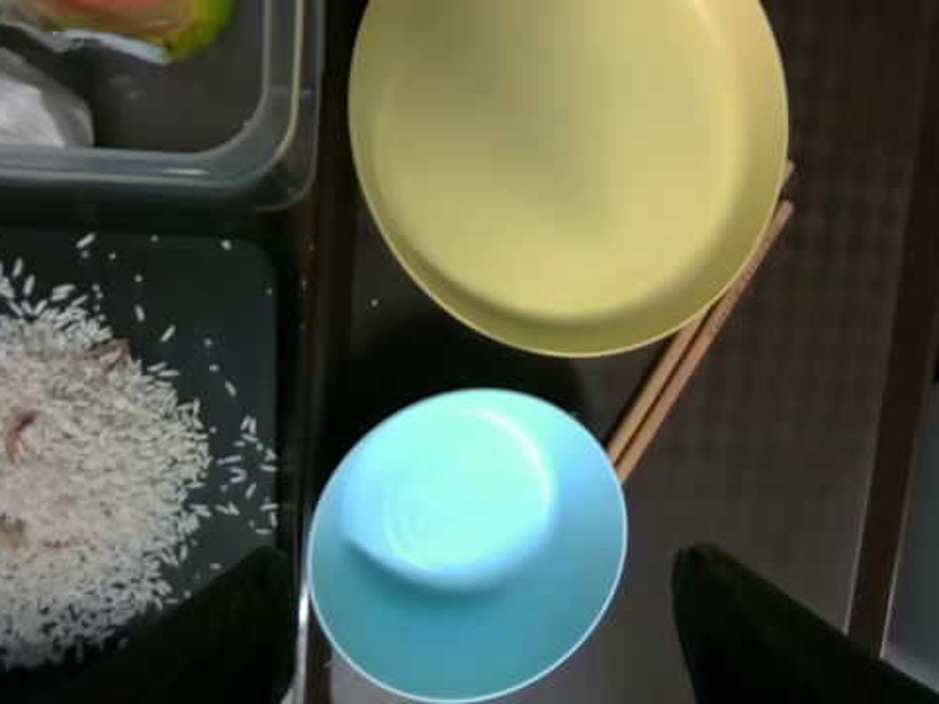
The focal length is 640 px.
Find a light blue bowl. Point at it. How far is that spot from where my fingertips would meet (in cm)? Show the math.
Where the fingertips would meet: at (473, 578), depth ≈ 9.5 cm
Light blue bowl: at (468, 548), depth ≈ 27.7 cm
Ahead = object depth - fingertip depth = 27.7 - 9.5 = 18.2 cm
Right of the fingertips ≈ -0.4 cm
Down from the fingertips ≈ 5.1 cm
Distance = sqrt(ahead^2 + right^2 + down^2) = sqrt(18.2^2 + (-0.4)^2 + 5.1^2) = 18.9 cm
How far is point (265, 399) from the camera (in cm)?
25.1
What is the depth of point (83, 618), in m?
0.243
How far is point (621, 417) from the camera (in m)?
0.290
